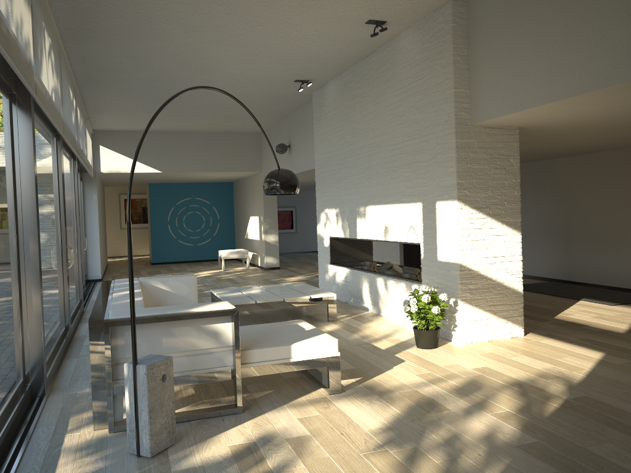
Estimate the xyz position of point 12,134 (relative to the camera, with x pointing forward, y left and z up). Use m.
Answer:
(3.70, 2.06, 0.64)

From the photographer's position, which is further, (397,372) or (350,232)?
(350,232)

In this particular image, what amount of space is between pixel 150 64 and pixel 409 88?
10.1ft

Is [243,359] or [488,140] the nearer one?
[243,359]

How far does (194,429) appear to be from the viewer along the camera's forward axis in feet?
10.3

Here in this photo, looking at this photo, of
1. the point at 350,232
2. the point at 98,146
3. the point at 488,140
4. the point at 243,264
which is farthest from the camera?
the point at 243,264

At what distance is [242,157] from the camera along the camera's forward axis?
1199 centimetres

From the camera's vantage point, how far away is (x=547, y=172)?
872 cm

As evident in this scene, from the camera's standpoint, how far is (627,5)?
3326 millimetres

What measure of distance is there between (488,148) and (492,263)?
1.05 meters

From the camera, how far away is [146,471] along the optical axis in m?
2.63

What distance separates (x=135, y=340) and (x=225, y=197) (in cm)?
1274

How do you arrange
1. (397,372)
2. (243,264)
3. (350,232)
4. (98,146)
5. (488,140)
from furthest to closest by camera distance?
(243,264) > (98,146) > (350,232) > (488,140) > (397,372)

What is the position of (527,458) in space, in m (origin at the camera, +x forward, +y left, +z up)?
(2.62, -1.02, -1.10)

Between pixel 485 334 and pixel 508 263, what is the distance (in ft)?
2.26

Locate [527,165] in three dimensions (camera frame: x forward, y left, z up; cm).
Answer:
(915, -355, 107)

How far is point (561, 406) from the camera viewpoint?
328cm

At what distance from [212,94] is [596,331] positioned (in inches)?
234

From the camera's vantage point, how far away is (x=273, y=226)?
482 inches

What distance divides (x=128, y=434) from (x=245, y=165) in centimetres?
954

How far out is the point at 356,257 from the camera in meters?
8.04

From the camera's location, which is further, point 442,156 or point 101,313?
point 442,156

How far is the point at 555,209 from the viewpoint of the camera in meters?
8.59
